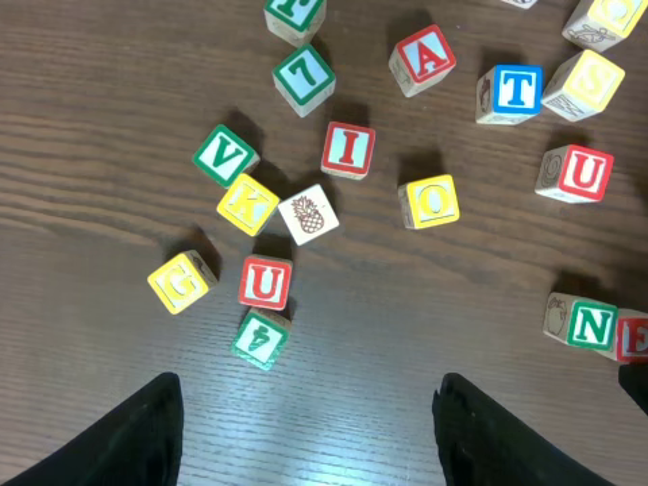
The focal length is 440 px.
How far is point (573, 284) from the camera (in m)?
0.31
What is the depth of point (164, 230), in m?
0.31
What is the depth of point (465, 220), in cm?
30.7
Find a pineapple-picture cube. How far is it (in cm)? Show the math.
Position in the image: (307, 211)
Edge pixels: (288, 225), (330, 203)
Span in the image = √((330 - 288)² + (225 - 203)²) = 47 px
Physical span ≈ 3.0 cm
Depth = focal length · physical span / span in the image = 440 · 3.0 / 47 = 28.1 cm
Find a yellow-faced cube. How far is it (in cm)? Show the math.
Position in the image: (250, 203)
Edge pixels: (234, 225), (262, 185)
Span in the image = √((262 - 234)² + (225 - 185)²) = 49 px
Physical span ≈ 3.1 cm
Depth = focal length · physical span / span in the image = 440 · 3.1 / 49 = 27.8 cm
